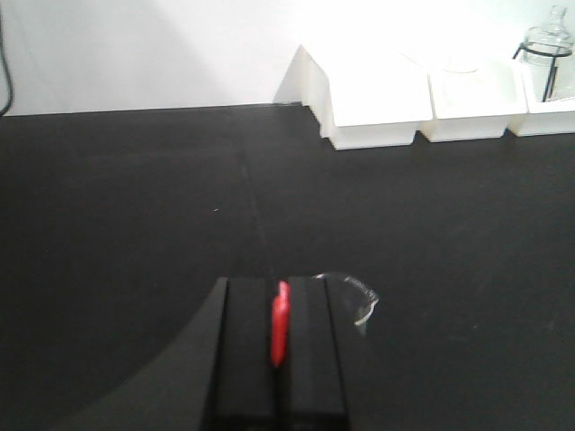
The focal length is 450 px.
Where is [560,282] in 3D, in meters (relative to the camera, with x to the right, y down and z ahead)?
(0.287, 0.070, 0.483)

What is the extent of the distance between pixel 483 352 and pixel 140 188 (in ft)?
1.46

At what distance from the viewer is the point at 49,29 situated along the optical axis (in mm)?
699

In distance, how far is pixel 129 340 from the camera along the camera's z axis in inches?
15.70

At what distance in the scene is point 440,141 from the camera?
0.74m

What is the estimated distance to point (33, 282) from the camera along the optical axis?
450mm

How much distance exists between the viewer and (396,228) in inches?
21.57

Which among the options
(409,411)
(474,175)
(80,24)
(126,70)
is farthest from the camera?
(126,70)

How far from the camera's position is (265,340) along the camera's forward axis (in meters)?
0.09

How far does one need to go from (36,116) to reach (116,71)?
0.526 ft

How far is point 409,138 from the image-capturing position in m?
0.72

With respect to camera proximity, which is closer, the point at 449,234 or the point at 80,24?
the point at 449,234

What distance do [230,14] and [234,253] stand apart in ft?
1.50

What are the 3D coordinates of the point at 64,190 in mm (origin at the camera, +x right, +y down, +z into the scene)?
(-295, -33, 587)

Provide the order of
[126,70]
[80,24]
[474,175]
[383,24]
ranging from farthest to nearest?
[383,24] > [126,70] > [80,24] > [474,175]

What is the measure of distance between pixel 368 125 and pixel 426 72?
128 millimetres

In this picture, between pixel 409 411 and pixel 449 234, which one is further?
pixel 449 234

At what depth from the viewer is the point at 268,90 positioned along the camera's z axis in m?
0.84

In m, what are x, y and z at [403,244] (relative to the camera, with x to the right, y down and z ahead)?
(0.135, 0.033, 0.526)

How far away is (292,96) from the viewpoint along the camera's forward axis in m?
0.86

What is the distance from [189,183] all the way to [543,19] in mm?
774

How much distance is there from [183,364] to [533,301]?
1.532 feet

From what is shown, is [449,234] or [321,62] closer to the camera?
[449,234]
